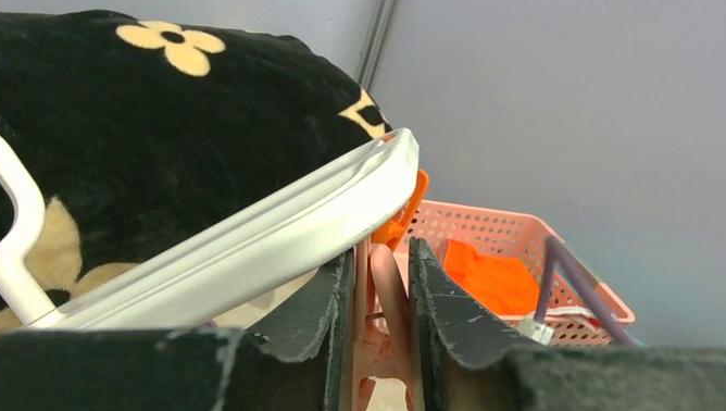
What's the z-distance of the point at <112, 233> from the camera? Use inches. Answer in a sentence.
The depth is 14 inches.
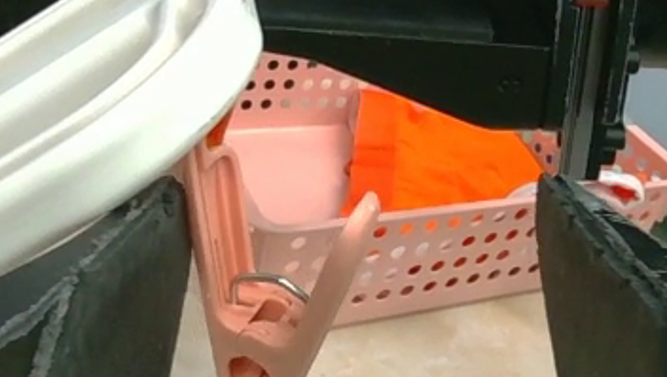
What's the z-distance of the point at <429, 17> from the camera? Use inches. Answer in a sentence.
The depth is 7 inches.
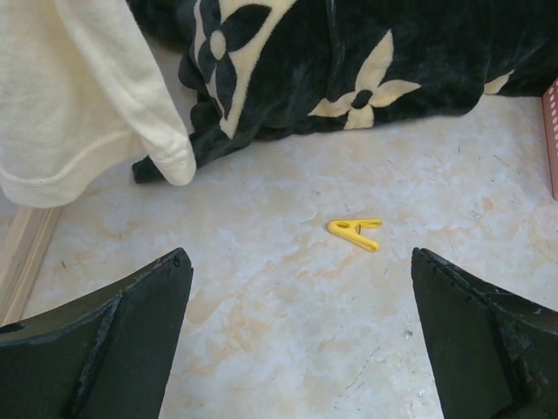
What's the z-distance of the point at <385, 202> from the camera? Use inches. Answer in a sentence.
The depth is 17 inches.
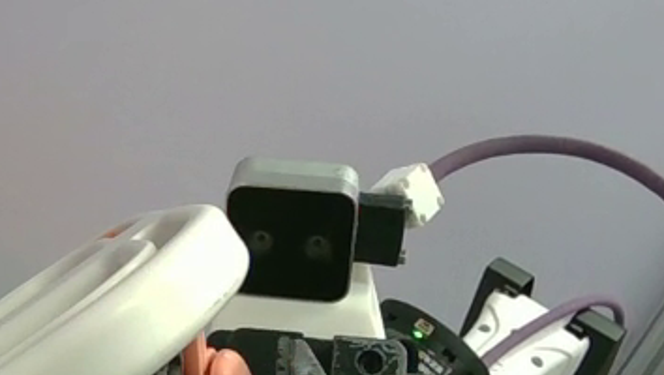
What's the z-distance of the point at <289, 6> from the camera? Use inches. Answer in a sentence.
The depth is 28 inches.
